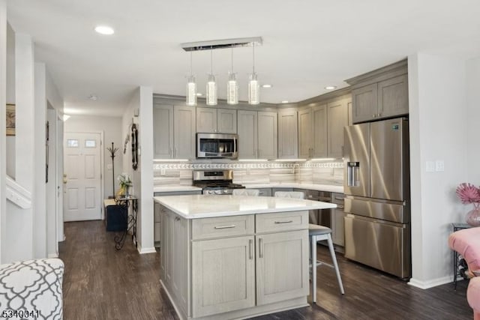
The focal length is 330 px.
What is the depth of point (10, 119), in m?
3.21
